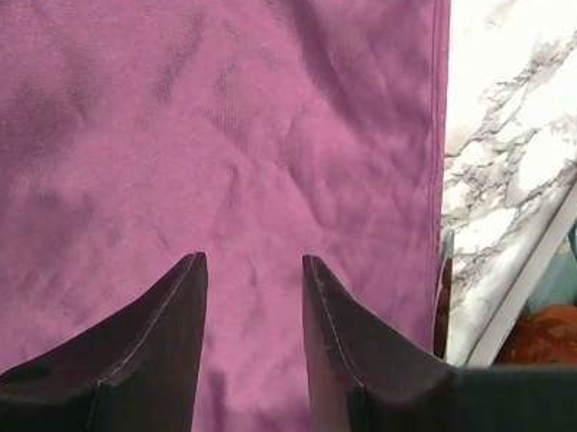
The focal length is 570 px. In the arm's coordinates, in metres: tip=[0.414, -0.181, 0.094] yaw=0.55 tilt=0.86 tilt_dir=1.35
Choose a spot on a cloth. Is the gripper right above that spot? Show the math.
Cloth: pixel (104, 59)
Where the gripper would land: (131, 202)
Gap right in the image: about -0.006 m
Gap up in the image: about 0.050 m
Image right, in the arm's axes = (cos(yaw), sin(yaw)) = (cos(0.55), sin(0.55)) = (0.853, 0.523)
Image up, in the arm's axes = (-sin(yaw), cos(yaw)) = (-0.523, 0.853)
Move = gap right * image right + gap up * image up = -0.006 * (0.853, 0.523) + 0.050 * (-0.523, 0.853) = (-0.031, 0.040) m
Goal = tip + move = (0.414, -0.181) + (-0.031, 0.040) = (0.383, -0.141) m
Distance to move = sqrt((-0.031)^2 + 0.040^2) = 0.051 m
Lined up (within 0.02 m)? 0.051 >= 0.02, so no
